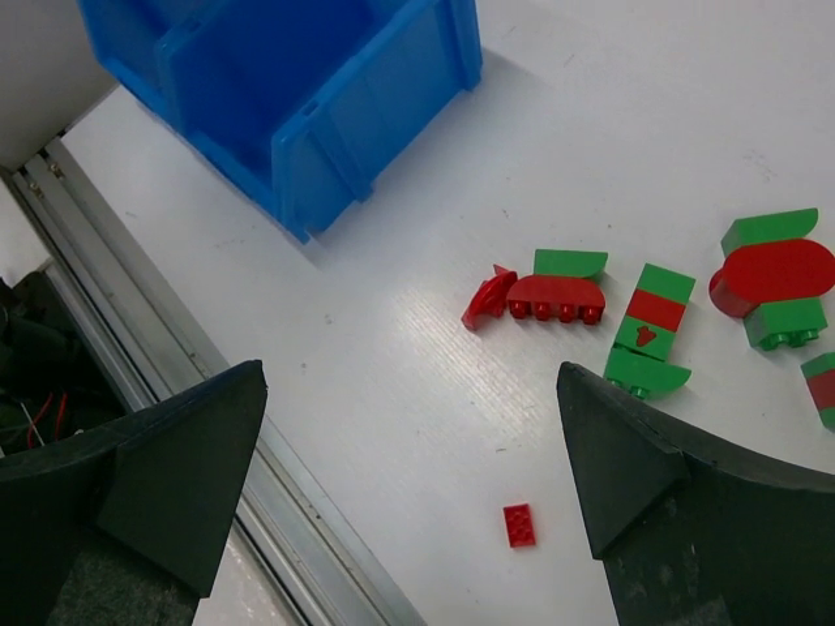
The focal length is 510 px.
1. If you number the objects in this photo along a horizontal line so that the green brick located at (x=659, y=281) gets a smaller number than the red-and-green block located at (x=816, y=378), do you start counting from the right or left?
Left
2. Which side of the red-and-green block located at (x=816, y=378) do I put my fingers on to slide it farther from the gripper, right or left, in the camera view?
Left
